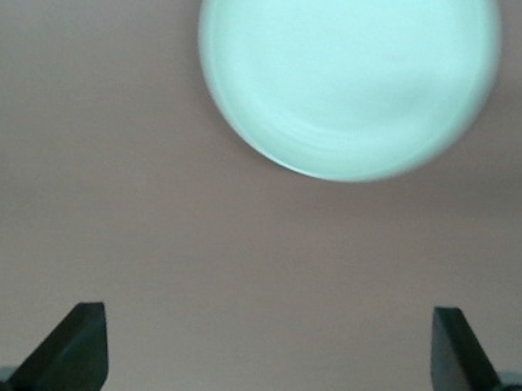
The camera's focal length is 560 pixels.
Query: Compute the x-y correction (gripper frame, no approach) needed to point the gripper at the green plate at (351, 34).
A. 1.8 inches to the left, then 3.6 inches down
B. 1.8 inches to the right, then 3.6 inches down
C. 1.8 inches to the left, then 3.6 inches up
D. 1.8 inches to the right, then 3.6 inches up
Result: D. 1.8 inches to the right, then 3.6 inches up
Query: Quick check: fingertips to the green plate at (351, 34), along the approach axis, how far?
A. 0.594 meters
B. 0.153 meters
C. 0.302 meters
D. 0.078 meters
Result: C. 0.302 meters
